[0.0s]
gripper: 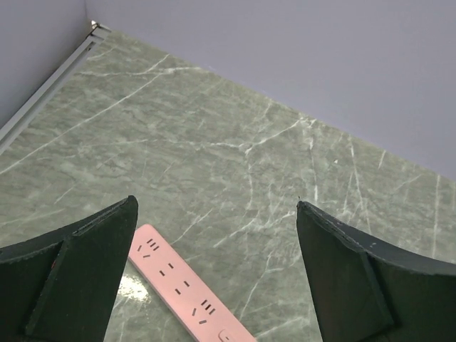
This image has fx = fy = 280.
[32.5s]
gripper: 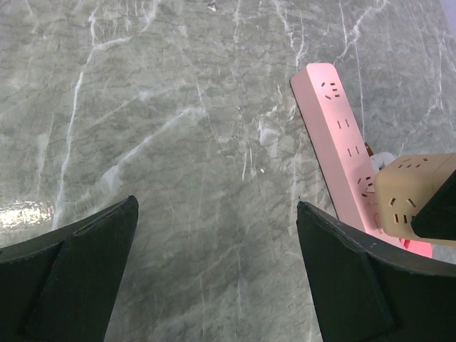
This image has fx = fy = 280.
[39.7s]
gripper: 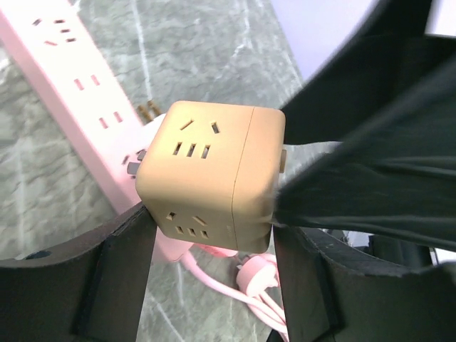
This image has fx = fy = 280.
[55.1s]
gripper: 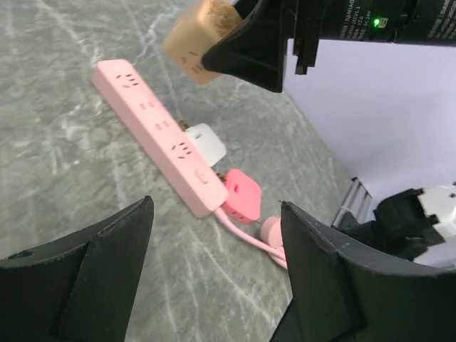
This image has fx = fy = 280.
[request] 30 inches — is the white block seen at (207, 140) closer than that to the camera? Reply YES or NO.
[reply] YES.
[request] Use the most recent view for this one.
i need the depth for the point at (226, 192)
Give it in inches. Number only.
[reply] 12.7
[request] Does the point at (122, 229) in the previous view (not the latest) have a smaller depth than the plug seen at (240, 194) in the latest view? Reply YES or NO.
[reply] YES.
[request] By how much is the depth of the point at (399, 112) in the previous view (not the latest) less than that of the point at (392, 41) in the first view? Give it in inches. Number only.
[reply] 14.4
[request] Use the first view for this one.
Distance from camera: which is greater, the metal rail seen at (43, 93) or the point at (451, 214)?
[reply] point at (451, 214)
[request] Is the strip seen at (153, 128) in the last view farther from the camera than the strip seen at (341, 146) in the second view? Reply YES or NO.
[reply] YES.
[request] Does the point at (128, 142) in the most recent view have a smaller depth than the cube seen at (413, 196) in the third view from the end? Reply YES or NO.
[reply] NO.
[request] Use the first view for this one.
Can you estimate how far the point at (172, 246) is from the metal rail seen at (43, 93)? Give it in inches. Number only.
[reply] 12.3
